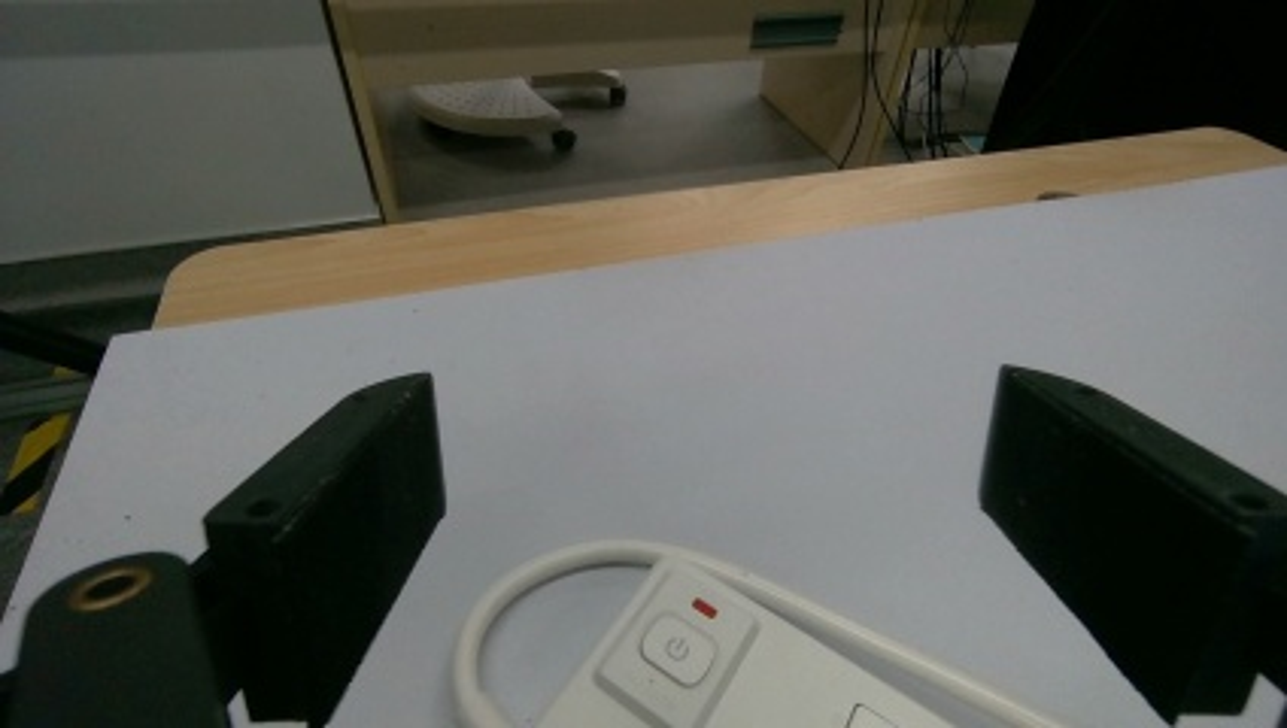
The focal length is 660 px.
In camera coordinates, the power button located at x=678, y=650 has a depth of 0.17 meters.
